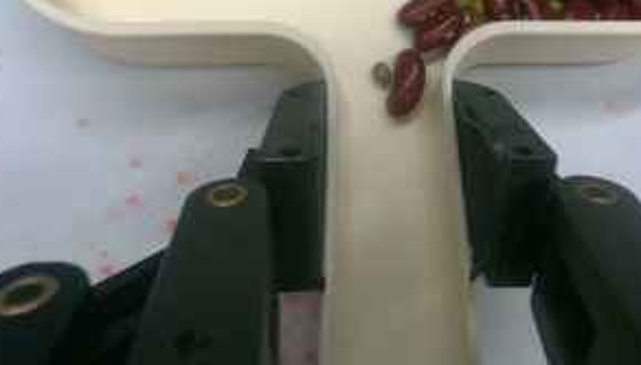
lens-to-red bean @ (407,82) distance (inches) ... 3.9
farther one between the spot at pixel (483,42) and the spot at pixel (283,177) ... spot at pixel (483,42)
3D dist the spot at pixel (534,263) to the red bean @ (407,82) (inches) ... 1.8
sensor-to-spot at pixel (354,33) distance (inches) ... 4.3
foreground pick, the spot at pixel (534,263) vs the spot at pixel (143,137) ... spot at pixel (534,263)
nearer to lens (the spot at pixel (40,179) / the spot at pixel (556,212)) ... spot at pixel (556,212)
